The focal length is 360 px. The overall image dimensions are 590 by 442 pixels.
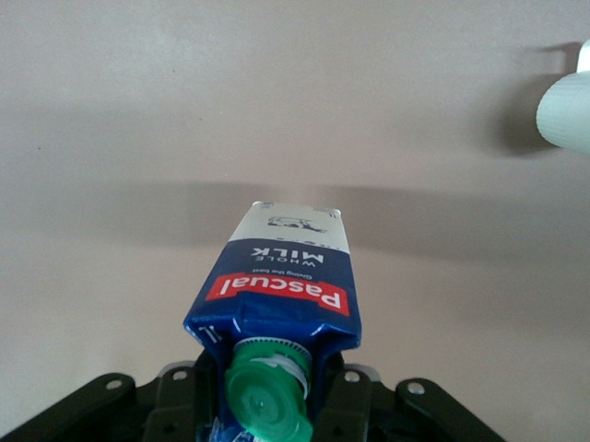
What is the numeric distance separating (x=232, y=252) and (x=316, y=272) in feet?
0.134

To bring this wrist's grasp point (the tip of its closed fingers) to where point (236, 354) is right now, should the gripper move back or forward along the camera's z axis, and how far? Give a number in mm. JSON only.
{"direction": "back", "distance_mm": 38}

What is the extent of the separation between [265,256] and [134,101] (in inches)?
13.53

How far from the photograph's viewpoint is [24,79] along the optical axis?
1.352 feet

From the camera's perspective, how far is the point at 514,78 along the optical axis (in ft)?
1.216

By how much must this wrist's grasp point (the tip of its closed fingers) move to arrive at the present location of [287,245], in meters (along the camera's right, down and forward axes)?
(0.005, -0.052, 0.009)

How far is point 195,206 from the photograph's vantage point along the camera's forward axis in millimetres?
454

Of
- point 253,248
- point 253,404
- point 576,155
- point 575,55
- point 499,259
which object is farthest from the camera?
point 499,259

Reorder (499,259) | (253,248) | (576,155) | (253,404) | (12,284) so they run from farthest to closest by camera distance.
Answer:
(12,284), (499,259), (576,155), (253,248), (253,404)

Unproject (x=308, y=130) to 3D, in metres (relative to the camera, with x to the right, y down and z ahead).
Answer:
(0.012, -0.108, 0.408)

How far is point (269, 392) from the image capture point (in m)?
0.117

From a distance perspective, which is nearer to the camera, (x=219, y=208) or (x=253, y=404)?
(x=253, y=404)

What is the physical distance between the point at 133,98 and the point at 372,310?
0.403 meters

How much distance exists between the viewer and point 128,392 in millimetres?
108

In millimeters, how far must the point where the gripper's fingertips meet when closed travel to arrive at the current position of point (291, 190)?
291

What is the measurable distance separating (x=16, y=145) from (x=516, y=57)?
0.587m

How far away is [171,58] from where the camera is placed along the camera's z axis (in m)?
0.390

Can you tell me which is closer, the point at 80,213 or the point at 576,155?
the point at 576,155

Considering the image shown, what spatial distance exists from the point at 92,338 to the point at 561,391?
0.708 metres

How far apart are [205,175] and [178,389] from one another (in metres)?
0.357

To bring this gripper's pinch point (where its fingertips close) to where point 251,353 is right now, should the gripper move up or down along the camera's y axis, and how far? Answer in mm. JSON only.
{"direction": "up", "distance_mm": 18}

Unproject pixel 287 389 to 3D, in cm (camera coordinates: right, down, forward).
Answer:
(-0.3, 5.4, 11.6)

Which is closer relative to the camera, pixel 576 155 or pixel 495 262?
pixel 576 155

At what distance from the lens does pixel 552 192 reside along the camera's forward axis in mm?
411

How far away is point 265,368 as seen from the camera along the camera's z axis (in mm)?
117

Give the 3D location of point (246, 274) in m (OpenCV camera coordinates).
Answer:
(-0.021, 0.020, 0.146)

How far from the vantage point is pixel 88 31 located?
387 mm
